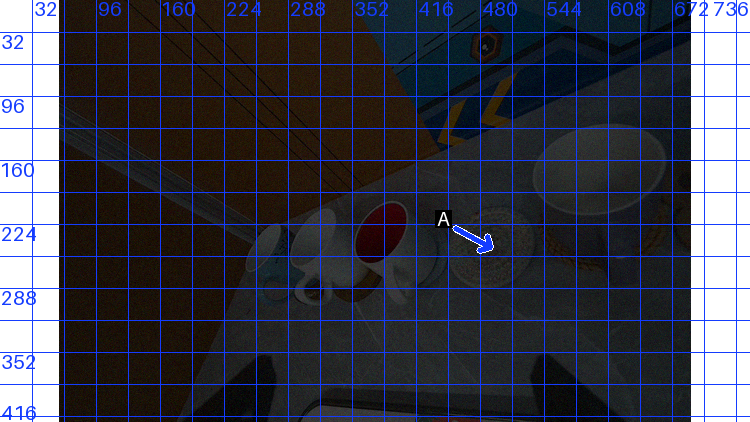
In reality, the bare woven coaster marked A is 10.6 cm wide.
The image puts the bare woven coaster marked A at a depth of 31.8 cm.
